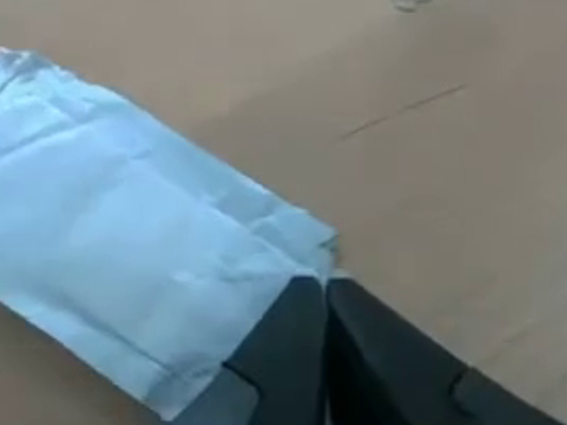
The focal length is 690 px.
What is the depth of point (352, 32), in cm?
12.3
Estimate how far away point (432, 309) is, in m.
0.111
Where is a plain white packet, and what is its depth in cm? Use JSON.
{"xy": [138, 248], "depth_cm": 10.3}
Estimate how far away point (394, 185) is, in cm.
11.6
